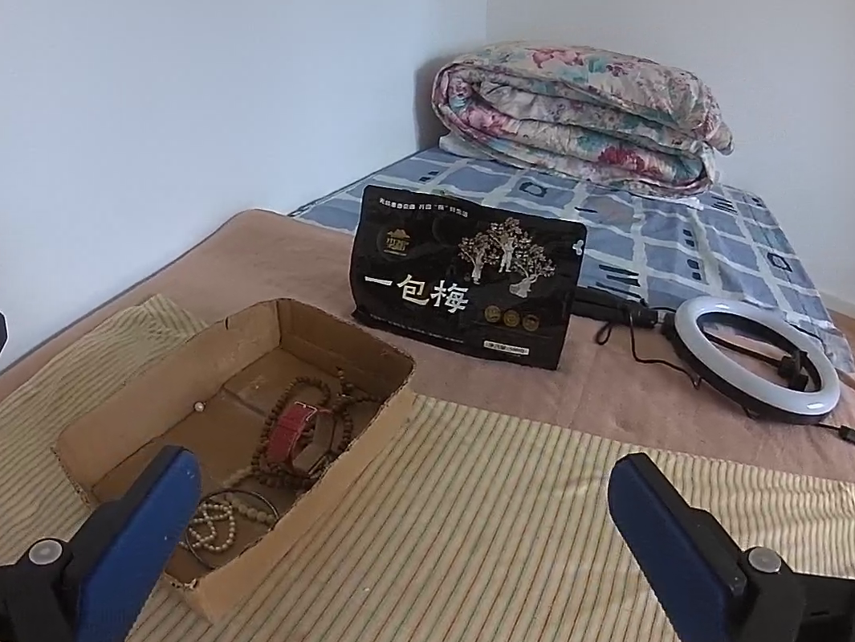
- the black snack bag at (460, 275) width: 152 millimetres
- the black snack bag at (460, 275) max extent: 233 millimetres
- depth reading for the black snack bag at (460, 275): 502 millimetres
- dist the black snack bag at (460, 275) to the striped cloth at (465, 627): 335 millimetres
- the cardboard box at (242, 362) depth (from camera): 454 millimetres
